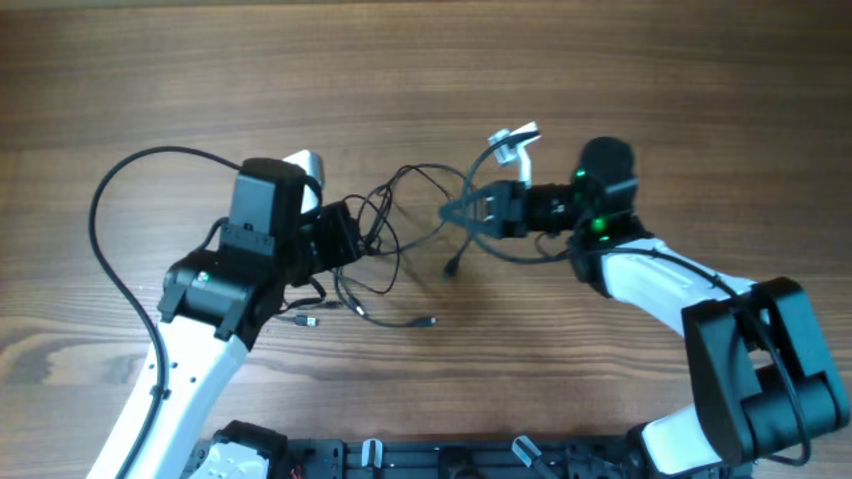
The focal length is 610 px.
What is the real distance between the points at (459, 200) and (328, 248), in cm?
16.4
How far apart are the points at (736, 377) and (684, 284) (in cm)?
10.1
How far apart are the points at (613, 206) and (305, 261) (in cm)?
32.9
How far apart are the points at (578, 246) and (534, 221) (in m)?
0.06
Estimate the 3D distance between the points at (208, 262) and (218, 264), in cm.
0.9
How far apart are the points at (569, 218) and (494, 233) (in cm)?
9.7
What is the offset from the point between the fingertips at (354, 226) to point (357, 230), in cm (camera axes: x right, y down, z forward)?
0.4, 0.5, -0.9
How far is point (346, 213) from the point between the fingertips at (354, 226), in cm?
10.3
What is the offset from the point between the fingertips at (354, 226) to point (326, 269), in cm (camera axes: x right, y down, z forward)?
-2.0, 4.8, -9.0
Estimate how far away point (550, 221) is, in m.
0.71
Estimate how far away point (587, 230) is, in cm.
69.0
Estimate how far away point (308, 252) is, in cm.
60.6
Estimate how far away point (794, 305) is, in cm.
46.1
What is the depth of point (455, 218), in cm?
70.3
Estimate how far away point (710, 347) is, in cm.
45.3
